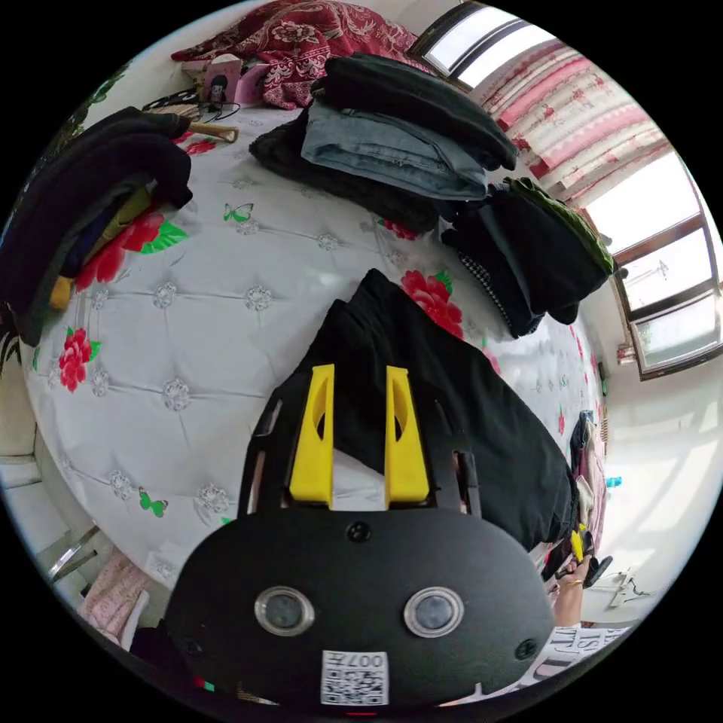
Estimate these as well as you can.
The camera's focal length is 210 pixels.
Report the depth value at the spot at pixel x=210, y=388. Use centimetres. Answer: Approximately 18.6 centimetres.
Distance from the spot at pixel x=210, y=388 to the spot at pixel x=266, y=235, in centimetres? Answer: 21.5 centimetres or so.
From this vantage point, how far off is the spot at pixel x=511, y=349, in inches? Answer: Around 16.6 inches.
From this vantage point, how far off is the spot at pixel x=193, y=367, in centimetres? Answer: Maybe 18.2 centimetres.
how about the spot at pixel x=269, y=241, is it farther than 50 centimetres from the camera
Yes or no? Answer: no
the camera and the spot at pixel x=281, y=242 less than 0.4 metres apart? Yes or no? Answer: yes
